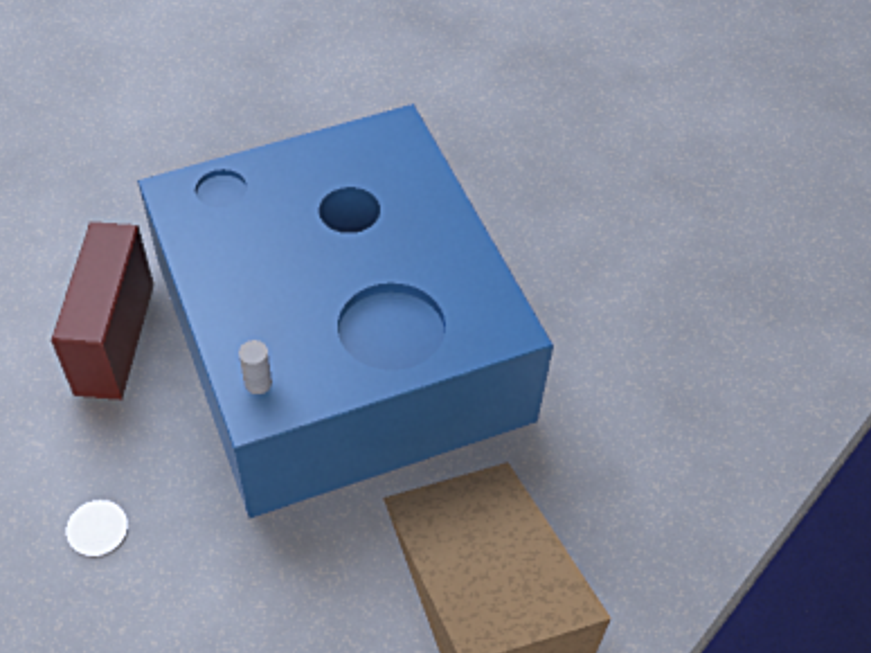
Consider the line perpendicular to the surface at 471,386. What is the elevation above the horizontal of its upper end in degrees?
0
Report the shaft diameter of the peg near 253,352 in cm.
0.9
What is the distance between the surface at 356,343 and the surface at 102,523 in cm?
10.7
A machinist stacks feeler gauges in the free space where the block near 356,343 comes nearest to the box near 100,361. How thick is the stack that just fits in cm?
0.4
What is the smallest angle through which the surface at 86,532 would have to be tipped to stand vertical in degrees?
90
